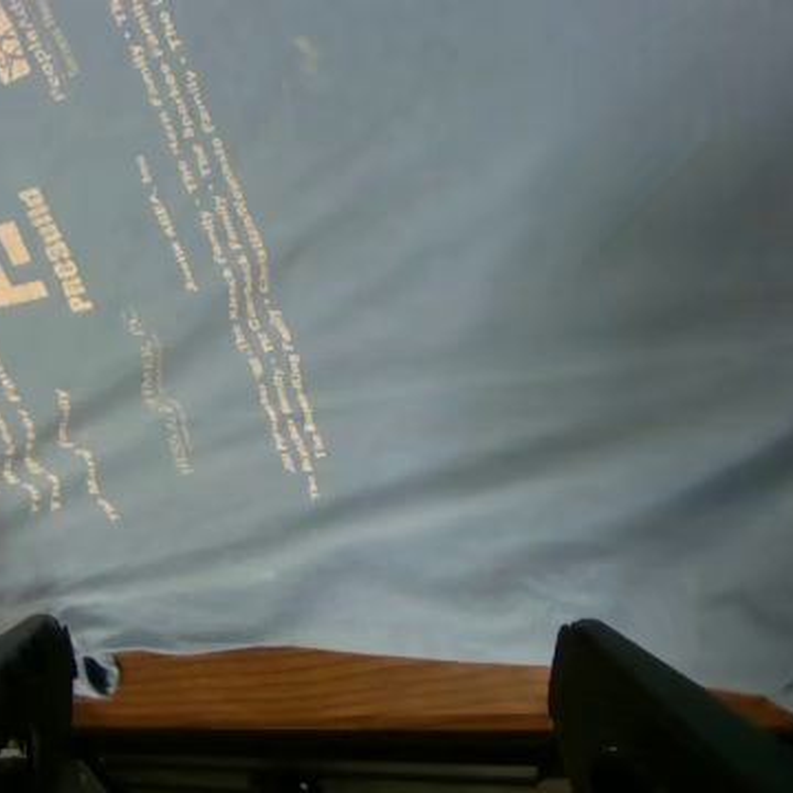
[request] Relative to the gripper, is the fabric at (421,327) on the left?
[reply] no
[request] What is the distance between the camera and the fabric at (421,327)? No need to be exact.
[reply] about 10 in
